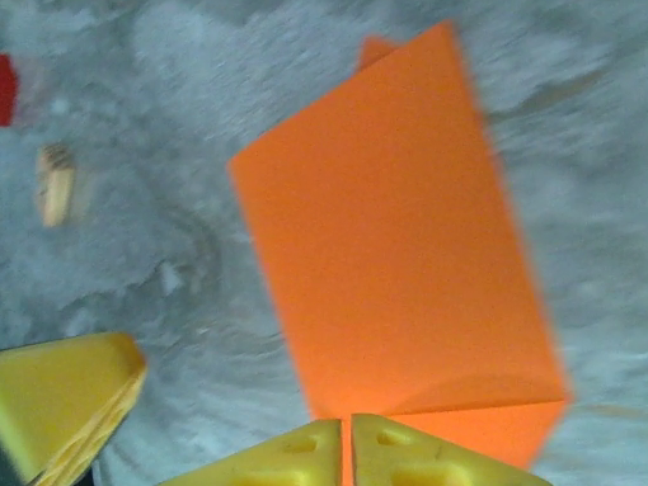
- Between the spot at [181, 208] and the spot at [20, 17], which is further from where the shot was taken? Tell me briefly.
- The farther one is the spot at [20, 17].
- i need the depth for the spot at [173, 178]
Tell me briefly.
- The camera is 0.247 m from the spot at [173, 178].
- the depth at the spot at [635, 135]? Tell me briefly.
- 0.097 m.
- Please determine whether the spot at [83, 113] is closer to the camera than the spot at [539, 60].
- No.
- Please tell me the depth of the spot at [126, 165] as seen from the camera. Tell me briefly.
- Around 0.288 m.
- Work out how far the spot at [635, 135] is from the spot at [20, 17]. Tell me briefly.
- It's about 0.444 m.
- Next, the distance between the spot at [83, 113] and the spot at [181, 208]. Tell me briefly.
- Around 0.135 m, point to point.
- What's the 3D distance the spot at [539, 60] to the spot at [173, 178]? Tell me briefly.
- Just about 0.184 m.
